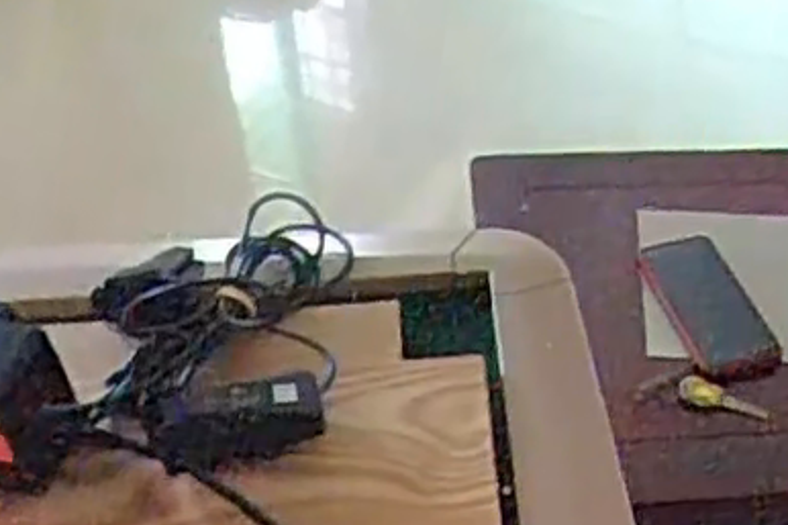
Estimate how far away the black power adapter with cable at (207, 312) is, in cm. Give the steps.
Opposite edges: (268, 192), (268, 458)
True size ~ 13.2 cm
Size in the image = 458 - 192 = 266 px
Focal length ~ 1210 px
Distance = focal length * true size / size in the image = 1210 * 13.2 / 266 = 60.0 cm
